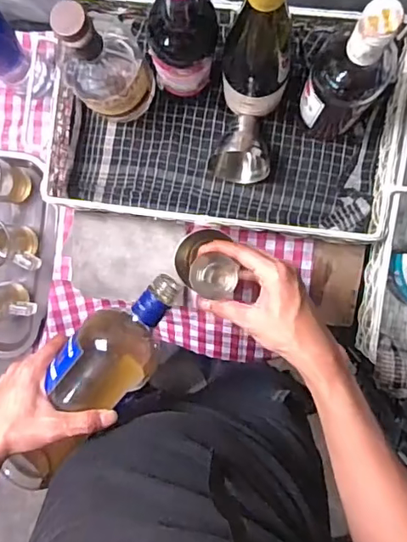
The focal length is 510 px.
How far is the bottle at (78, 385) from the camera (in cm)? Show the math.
Opposite edges: (179, 283), (1, 471)
Actual size ≈ 27.4 cm
Size in the image = √((179 − 1)² + (471 − 283)²) = 259 px
Distance = focal length × actual size ÷ size in the image = 510 × 27.4 ÷ 259 = 54.0 cm
